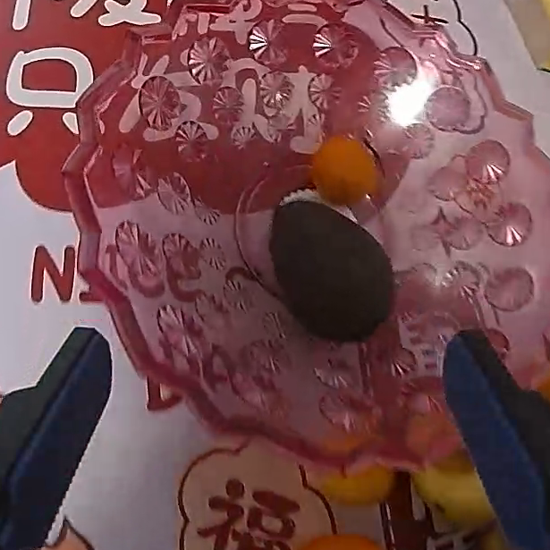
Input: Trimming the image from the top edge downward, which of the avocado or the tangerine at pixel <343, 165> stays visible longer?
Output: the avocado
Input: Which direction, right or left, would a camera pan that heads toward the pink bowl at pixel <489, 216>?
Output: right
Input: On a centred gripper, which side is a bumper pad against the pink bowl at pixel <489, 216> least needed, right or left?
Output: left
